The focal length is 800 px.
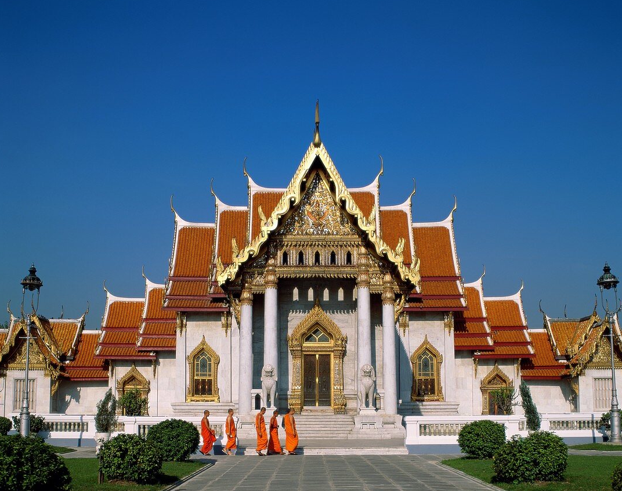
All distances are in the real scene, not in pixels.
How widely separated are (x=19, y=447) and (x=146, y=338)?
826 inches

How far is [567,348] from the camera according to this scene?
34.0 m

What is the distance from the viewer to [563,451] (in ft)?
46.9

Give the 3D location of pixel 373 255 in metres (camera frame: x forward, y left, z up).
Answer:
(26.62, -2.09, -0.32)

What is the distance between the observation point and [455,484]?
14.3m

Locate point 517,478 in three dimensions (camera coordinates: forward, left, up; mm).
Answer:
(14243, -3670, -4145)

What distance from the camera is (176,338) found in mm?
31113

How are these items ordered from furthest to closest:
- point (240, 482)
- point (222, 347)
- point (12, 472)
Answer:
point (222, 347) → point (240, 482) → point (12, 472)

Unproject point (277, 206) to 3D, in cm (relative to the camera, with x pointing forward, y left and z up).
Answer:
(2627, 109, 128)

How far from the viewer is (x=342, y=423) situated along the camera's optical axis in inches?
1007

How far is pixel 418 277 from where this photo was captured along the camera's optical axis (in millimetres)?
26354

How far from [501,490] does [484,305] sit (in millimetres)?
20602

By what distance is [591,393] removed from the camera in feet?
110

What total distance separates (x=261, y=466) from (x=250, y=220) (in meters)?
15.3

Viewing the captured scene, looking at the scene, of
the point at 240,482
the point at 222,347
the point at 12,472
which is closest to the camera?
the point at 12,472

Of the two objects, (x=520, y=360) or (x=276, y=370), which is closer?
(x=276, y=370)

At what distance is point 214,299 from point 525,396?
11717mm

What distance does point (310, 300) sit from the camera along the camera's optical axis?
28.3m

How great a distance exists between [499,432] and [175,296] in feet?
50.3

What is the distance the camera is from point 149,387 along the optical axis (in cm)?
3243

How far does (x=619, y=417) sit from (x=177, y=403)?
14949mm
